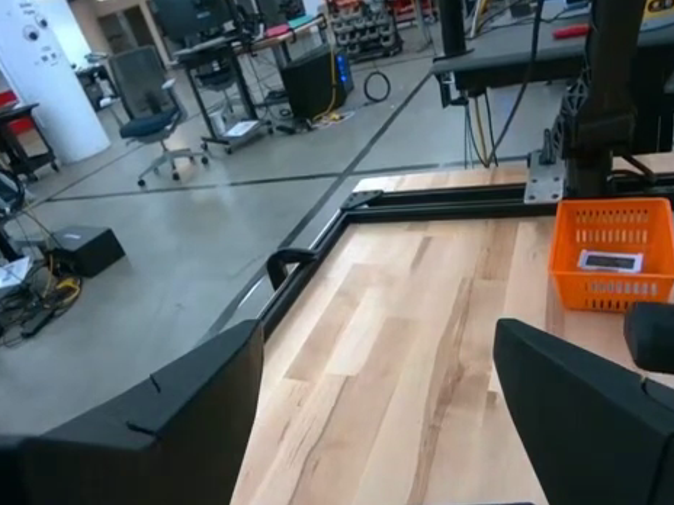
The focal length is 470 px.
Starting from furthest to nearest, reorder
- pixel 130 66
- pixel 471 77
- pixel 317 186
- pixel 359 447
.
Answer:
pixel 130 66 → pixel 317 186 → pixel 471 77 → pixel 359 447

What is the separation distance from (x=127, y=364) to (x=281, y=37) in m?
3.447

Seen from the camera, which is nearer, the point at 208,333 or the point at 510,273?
the point at 510,273

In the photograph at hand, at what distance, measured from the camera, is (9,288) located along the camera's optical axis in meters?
3.032

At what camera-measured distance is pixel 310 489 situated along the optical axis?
1.295 ft

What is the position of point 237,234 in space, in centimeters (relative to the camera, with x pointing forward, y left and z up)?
(312.6, 66.0, 12.0)

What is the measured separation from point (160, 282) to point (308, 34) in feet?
11.751

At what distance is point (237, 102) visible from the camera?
550.0 centimetres

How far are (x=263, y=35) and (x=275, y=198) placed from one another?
195.2cm

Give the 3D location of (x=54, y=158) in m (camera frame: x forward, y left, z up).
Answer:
(5.422, 3.270, 1.084)

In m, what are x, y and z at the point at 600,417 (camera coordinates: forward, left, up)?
(0.070, -0.040, -0.025)

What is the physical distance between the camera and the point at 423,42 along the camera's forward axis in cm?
657.0

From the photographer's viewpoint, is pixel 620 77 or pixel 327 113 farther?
pixel 327 113

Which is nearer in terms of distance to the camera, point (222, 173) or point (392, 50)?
point (222, 173)

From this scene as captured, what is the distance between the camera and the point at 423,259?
2.142 ft

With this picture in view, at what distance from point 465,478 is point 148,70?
15.503 ft

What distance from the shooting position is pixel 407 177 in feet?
2.923

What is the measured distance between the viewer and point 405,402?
44.9cm

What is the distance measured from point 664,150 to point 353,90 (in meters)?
4.987

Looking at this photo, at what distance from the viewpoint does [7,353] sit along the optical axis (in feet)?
8.554

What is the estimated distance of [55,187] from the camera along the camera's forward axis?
516.4 centimetres

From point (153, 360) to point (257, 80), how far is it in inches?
150.14

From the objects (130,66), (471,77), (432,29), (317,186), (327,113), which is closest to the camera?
(471,77)
